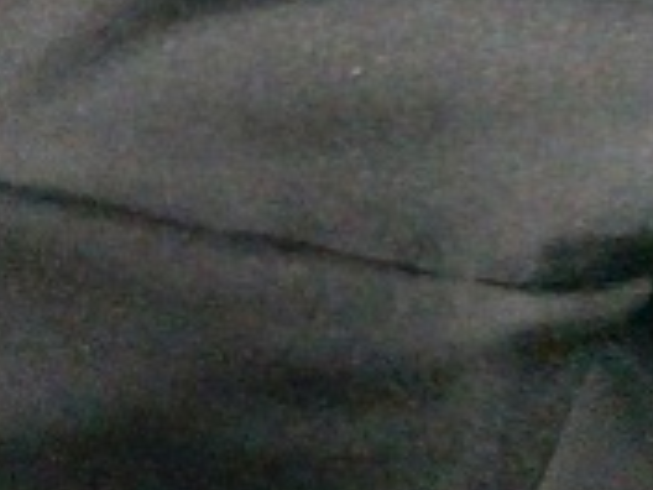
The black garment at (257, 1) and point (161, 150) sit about 1.6 centimetres from each other.
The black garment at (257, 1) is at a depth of 6.8 centimetres.
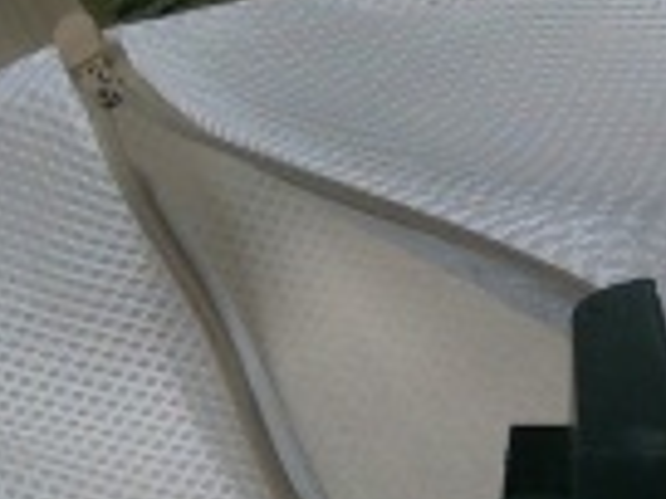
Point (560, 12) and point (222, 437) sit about 14.4 centimetres from each other.
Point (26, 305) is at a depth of 27.6 centimetres.
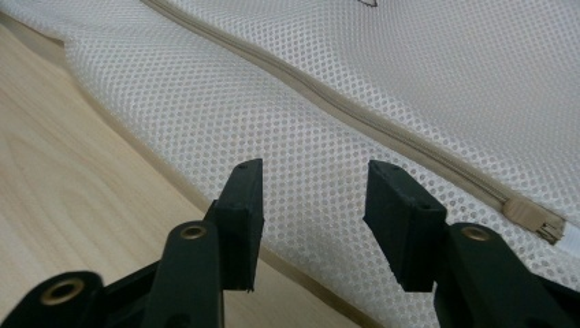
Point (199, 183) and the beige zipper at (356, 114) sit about 9.0 centimetres from each other.
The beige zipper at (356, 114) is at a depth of 16.3 centimetres.
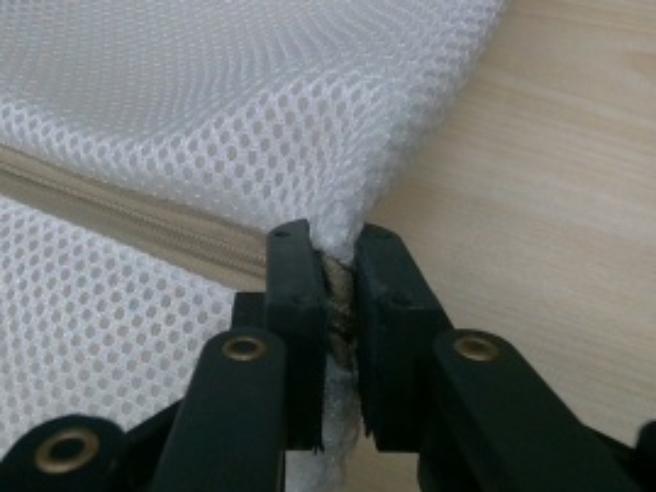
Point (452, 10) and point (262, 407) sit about 12.4 centimetres from each other.
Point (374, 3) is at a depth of 17.6 centimetres.
